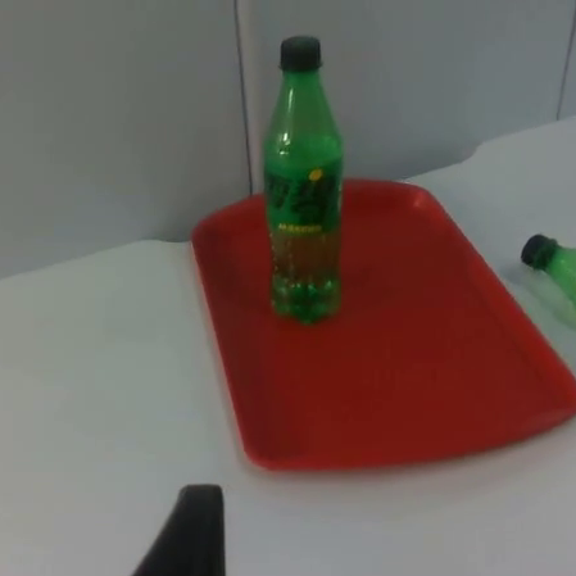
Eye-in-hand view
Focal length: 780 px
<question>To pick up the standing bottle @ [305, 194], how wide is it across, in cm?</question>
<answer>6.0 cm</answer>
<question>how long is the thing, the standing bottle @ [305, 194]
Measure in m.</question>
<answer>0.239 m</answer>
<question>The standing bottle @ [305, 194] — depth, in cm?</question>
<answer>60.2 cm</answer>
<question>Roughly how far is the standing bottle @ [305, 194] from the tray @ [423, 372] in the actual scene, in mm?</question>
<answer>171 mm</answer>
